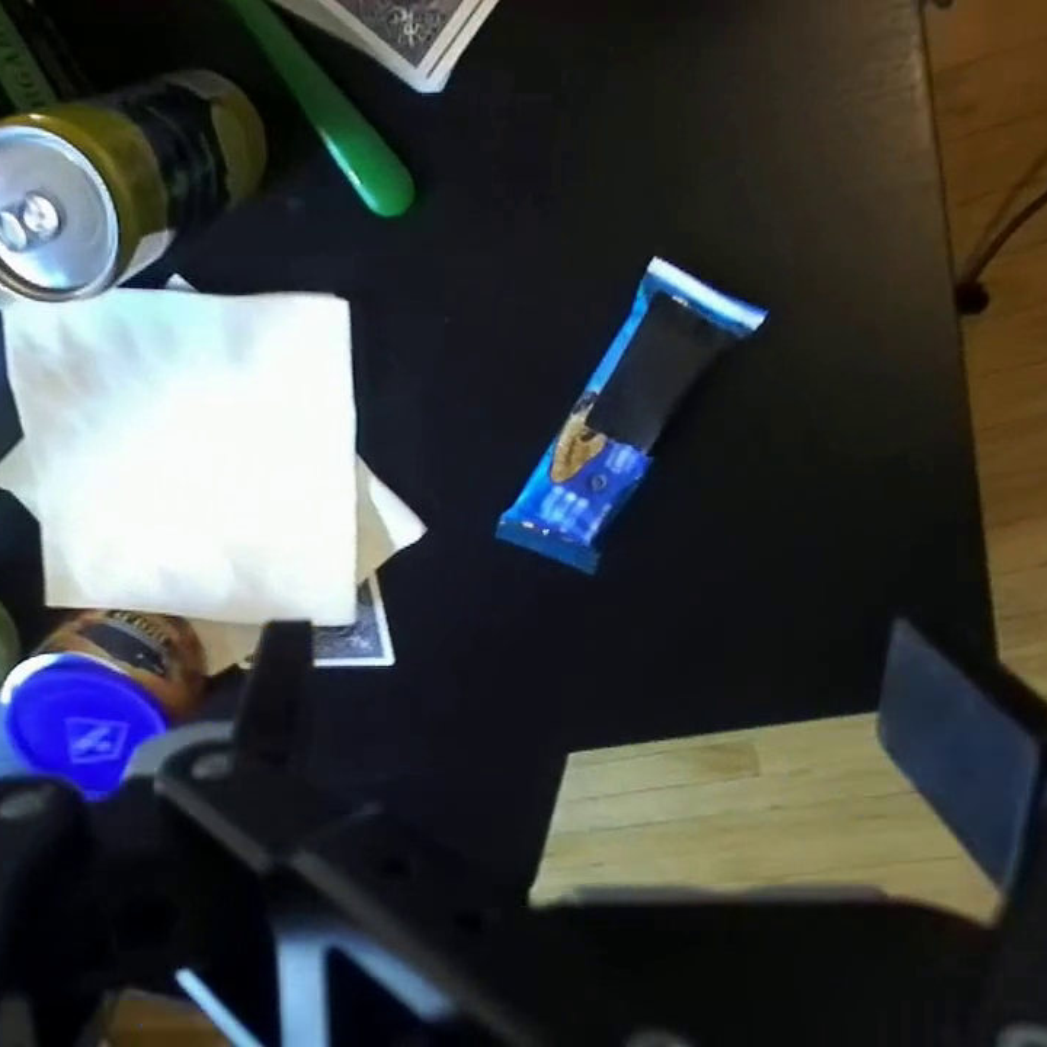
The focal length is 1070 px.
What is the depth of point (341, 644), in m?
0.56
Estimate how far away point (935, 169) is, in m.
0.40
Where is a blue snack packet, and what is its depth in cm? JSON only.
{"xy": [626, 415], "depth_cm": 46.2}
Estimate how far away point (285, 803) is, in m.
0.11
